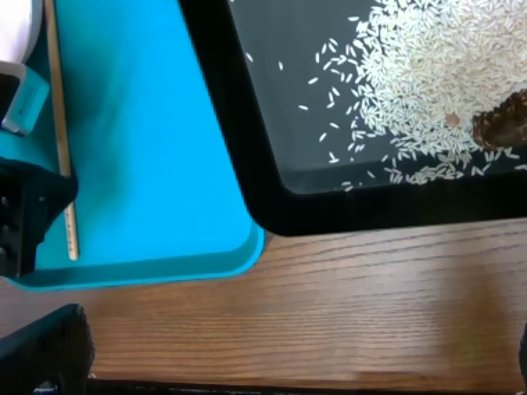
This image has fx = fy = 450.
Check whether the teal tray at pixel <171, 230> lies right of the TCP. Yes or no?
no

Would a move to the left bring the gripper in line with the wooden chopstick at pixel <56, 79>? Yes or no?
yes

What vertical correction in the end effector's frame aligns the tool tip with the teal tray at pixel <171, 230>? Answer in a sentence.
You'd move 13.1 cm down.

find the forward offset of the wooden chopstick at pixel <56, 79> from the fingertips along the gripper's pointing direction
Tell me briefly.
Something like 25.7 cm.

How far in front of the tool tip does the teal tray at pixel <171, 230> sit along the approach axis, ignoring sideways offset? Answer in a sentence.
That'd be 24.1 cm.

